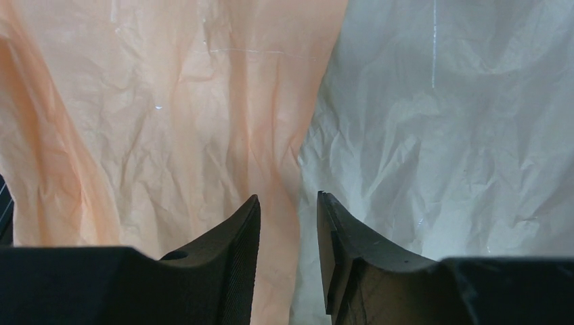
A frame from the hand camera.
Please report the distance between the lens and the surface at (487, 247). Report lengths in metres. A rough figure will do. 0.15 m
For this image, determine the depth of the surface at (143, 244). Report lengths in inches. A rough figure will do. 6 in
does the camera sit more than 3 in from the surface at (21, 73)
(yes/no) Yes
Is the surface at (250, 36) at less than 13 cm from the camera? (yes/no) No
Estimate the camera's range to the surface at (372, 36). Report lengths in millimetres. 164 mm
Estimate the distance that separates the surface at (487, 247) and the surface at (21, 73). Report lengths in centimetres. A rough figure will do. 27 cm
